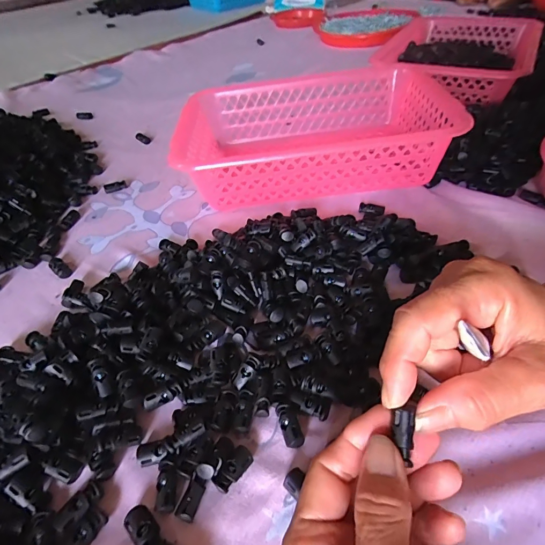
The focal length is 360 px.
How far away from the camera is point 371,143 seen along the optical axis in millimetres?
349

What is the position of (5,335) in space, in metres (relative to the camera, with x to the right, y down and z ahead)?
(-0.231, 0.055, 0.314)

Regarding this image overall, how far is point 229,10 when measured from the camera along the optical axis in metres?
1.185

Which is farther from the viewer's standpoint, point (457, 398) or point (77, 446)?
point (77, 446)

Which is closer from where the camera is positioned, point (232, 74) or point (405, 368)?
point (405, 368)

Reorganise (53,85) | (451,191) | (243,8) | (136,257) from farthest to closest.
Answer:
1. (243,8)
2. (53,85)
3. (451,191)
4. (136,257)

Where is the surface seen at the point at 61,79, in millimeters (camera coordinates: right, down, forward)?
(-423, -387, 728)

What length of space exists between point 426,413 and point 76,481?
8.43 inches

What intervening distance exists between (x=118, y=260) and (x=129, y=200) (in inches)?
4.38

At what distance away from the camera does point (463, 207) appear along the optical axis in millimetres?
390

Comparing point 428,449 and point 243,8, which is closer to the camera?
point 428,449

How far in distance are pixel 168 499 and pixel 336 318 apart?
17.1 centimetres

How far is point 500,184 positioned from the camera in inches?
15.75

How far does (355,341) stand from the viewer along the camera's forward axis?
0.915ft

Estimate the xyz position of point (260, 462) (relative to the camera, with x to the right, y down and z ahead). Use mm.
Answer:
(-8, 121, 231)

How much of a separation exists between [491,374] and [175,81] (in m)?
0.758

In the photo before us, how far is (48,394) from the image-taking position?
239 millimetres

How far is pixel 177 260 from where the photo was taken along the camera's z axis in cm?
33.5

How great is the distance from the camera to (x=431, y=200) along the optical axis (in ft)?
1.329

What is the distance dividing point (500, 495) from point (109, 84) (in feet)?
2.811

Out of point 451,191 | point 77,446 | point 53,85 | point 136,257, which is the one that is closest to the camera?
point 77,446

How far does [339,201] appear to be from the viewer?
0.413 meters

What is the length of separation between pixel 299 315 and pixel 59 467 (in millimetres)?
192
